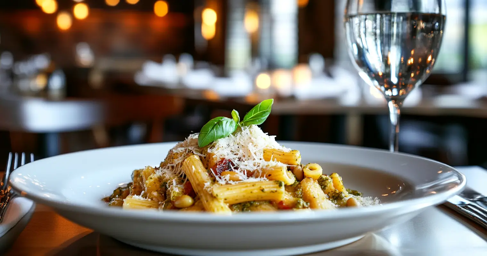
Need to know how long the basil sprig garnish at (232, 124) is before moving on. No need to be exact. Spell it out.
two inches
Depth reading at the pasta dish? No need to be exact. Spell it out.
eighteen inches
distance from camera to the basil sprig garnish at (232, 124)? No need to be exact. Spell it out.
twenty inches
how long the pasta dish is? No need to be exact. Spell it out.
seven inches
